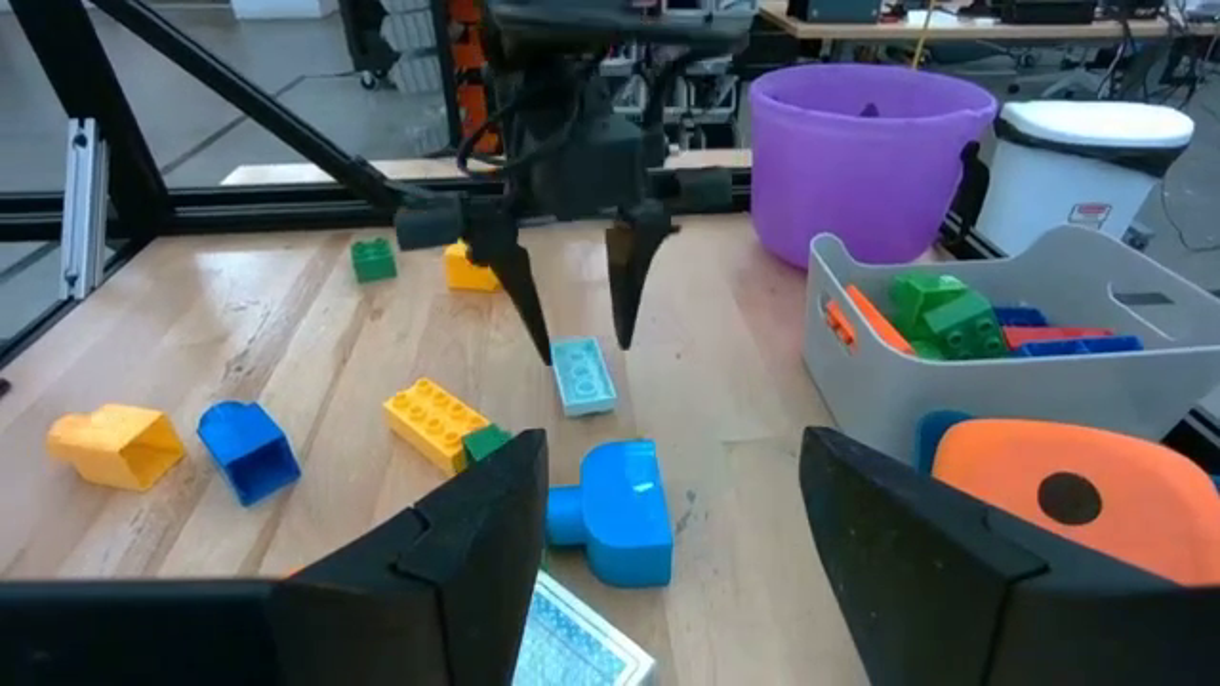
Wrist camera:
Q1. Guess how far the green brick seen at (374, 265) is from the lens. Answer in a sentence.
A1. The camera is separated from the green brick seen at (374, 265) by 49.7 cm.

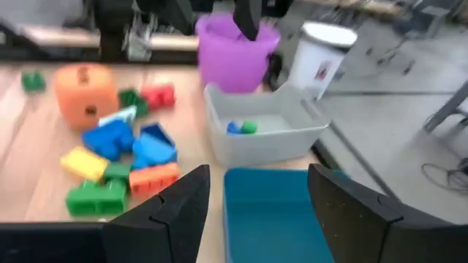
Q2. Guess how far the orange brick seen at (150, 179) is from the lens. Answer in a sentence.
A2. The camera is separated from the orange brick seen at (150, 179) by 31.5 cm.

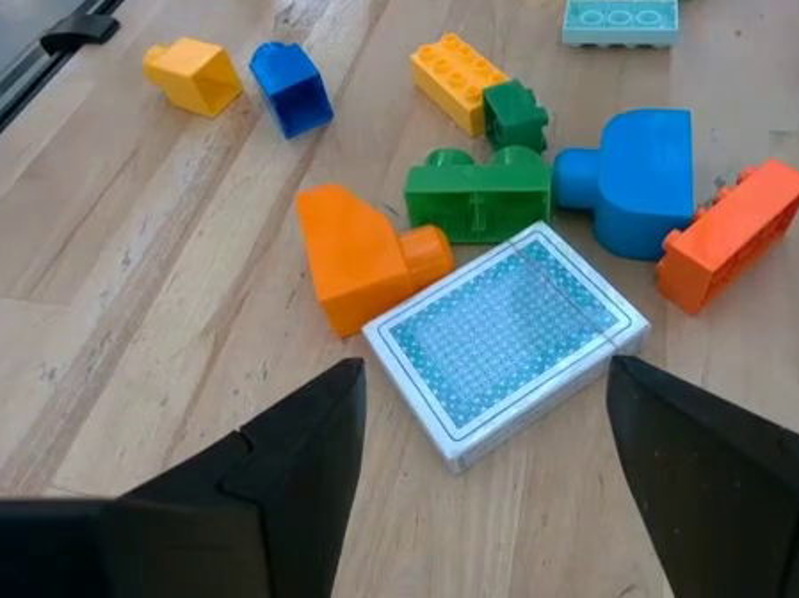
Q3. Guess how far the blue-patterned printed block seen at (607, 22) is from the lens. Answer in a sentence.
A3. The camera is separated from the blue-patterned printed block seen at (607, 22) by 33.3 cm.

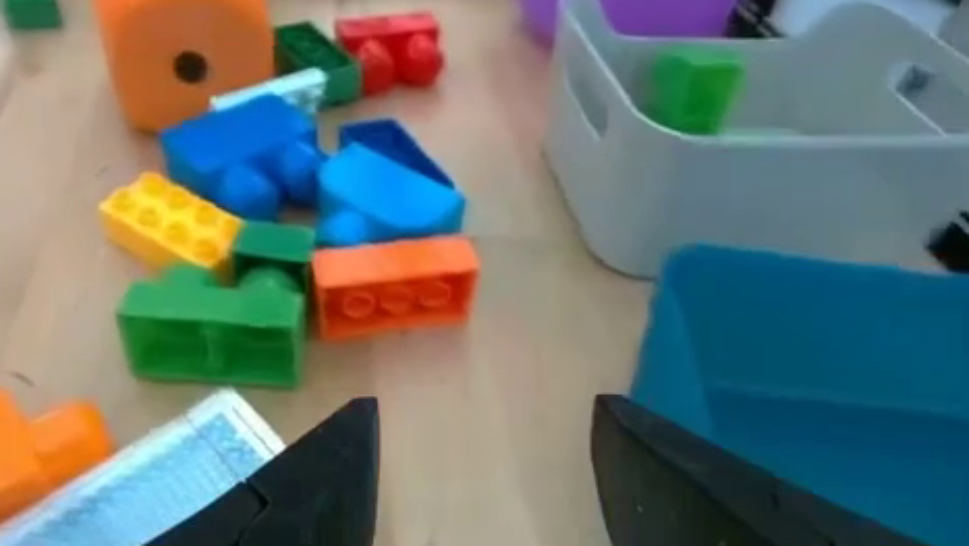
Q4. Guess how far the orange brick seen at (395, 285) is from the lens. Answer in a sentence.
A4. The camera is separated from the orange brick seen at (395, 285) by 26.6 cm.

